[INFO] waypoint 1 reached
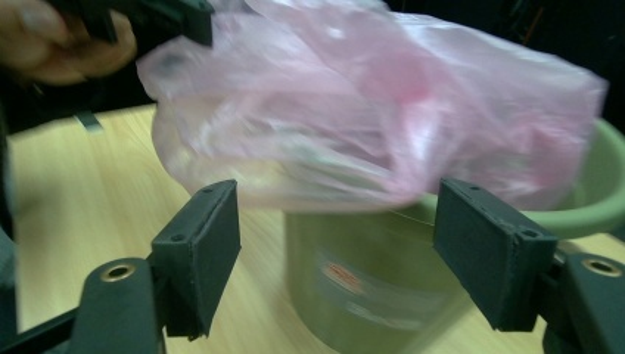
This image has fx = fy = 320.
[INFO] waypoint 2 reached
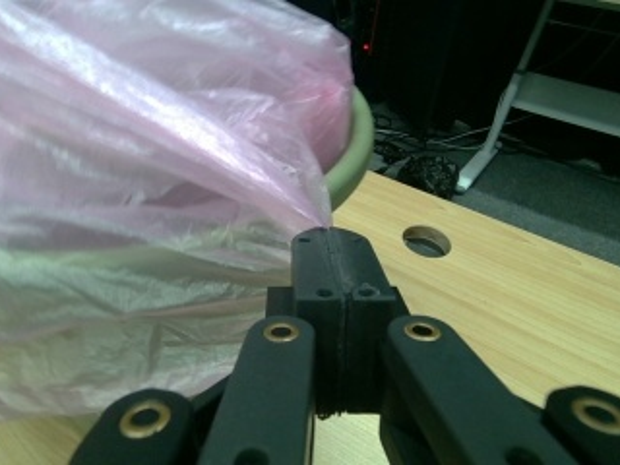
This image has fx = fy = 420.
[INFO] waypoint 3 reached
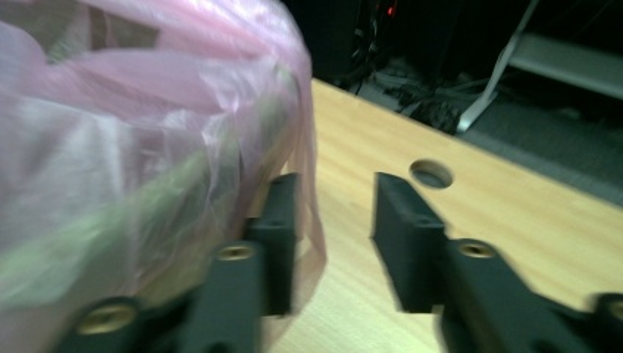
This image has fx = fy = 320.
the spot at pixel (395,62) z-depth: 1996 mm
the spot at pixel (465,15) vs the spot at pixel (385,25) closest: the spot at pixel (465,15)
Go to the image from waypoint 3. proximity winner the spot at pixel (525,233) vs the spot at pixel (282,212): the spot at pixel (282,212)
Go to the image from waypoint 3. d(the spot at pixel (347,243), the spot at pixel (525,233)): 181 mm
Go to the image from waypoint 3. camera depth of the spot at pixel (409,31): 1790 mm
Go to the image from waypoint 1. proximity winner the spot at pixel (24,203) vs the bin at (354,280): the bin at (354,280)
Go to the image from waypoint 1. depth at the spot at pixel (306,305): 258 mm
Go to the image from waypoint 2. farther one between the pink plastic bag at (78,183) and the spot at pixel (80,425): the spot at pixel (80,425)
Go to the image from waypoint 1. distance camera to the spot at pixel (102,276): 60 mm
